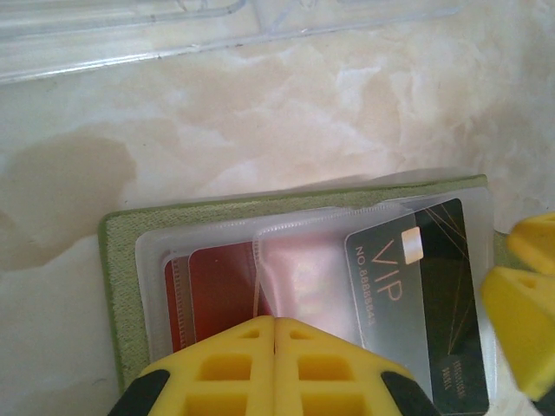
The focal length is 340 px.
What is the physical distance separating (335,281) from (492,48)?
0.141 m

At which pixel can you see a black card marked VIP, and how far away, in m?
[434, 285], 0.115 m

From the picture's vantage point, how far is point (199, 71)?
0.297 feet

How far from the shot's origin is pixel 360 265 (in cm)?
10.5

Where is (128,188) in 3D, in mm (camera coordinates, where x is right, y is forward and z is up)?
(-35, 83, 5)

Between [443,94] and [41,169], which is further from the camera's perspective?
[443,94]

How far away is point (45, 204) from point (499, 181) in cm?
18.6

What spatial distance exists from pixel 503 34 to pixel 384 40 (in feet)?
0.273

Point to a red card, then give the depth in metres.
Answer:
[221, 285], 0.088 metres

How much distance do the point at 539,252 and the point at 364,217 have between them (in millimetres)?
91

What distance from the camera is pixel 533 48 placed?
0.579ft

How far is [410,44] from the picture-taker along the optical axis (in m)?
0.130

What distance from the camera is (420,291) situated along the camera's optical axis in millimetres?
113

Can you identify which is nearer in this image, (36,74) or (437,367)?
(36,74)

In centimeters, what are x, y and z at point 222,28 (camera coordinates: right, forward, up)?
(-1.4, 9.3, 5.0)

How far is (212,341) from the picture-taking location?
0.075 metres

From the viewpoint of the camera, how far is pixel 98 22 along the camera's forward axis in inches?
3.07

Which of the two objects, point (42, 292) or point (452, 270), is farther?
point (452, 270)

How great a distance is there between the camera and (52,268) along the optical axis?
7.6 cm
